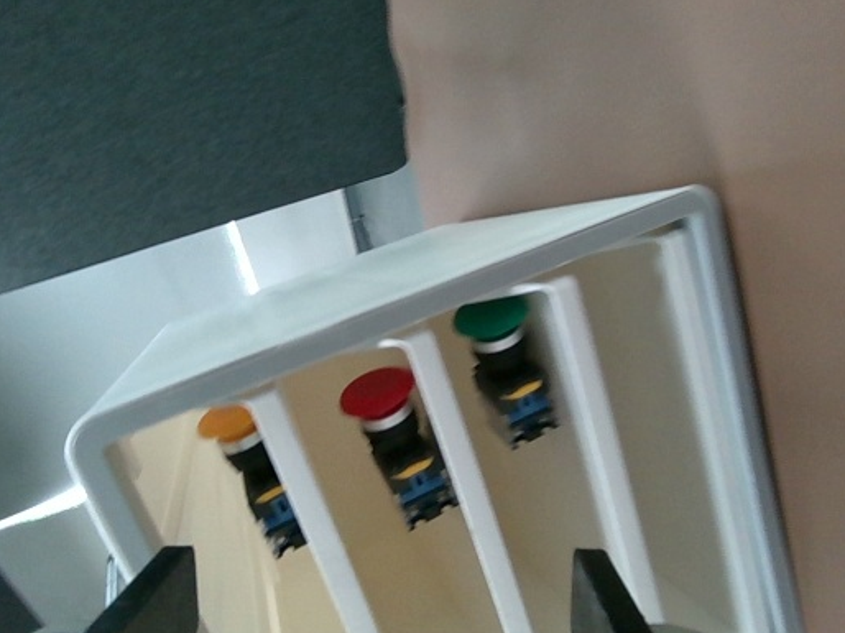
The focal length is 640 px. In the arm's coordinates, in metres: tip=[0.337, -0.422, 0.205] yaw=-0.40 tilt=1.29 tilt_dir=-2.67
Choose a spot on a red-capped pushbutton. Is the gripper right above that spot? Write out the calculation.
Red-capped pushbutton: pixel (380, 400)
Where the gripper would land: right of the image
Offset right in the image: about -0.108 m
Offset up in the image: about -0.089 m
Image right, in the arm's axes = (cos(yaw), sin(yaw)) = (cos(-0.40), sin(-0.40)) = (0.921, -0.389)
Image up, in the arm's axes = (-sin(yaw), cos(yaw)) = (0.389, 0.921)
Move = offset right * image right + offset up * image up = -0.108 * (0.921, -0.389) + (-0.089) * (0.389, 0.921) = (-0.134, -0.040) m
Target = tip + move = (0.337, -0.422) + (-0.134, -0.040) = (0.203, -0.462) m
Length of the move = sqrt((-0.134)^2 + (-0.040)^2) = 0.140 m
Lined up (within 0.02 m)? 0.140 >= 0.02, so no
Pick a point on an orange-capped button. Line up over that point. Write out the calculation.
Orange-capped button: pixel (229, 425)
Where the gripper would land: right of the image
Offset right in the image: about -0.125 m
Offset up in the image: about -0.089 m
Image right, in the arm's axes = (cos(yaw), sin(yaw)) = (cos(-0.40), sin(-0.40)) = (0.921, -0.389)
Image up, in the arm's axes = (-sin(yaw), cos(yaw)) = (0.389, 0.921)
Move = offset right * image right + offset up * image up = -0.125 * (0.921, -0.389) + (-0.089) * (0.389, 0.921) = (-0.150, -0.033) m
Target = tip + move = (0.337, -0.422) + (-0.150, -0.033) = (0.187, -0.455) m
Length of the move = sqrt((-0.150)^2 + (-0.033)^2) = 0.154 m
Lined up before the move (within 0.02 m)? 0.154 >= 0.02, so no
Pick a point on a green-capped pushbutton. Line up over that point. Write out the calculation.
Green-capped pushbutton: pixel (492, 319)
Where the gripper would land: right of the image
Offset right in the image: about -0.117 m
Offset up in the image: about -0.072 m
Image right, in the arm's axes = (cos(yaw), sin(yaw)) = (cos(-0.40), sin(-0.40)) = (0.921, -0.389)
Image up, in the arm's axes = (-sin(yaw), cos(yaw)) = (0.389, 0.921)
Move = offset right * image right + offset up * image up = -0.117 * (0.921, -0.389) + (-0.072) * (0.389, 0.921) = (-0.136, -0.021) m
Target = tip + move = (0.337, -0.422) + (-0.136, -0.021) = (0.201, -0.443) m
Length of the move = sqrt((-0.136)^2 + (-0.021)^2) = 0.138 m
Lined up before the move (within 0.02 m)? 0.138 >= 0.02, so no
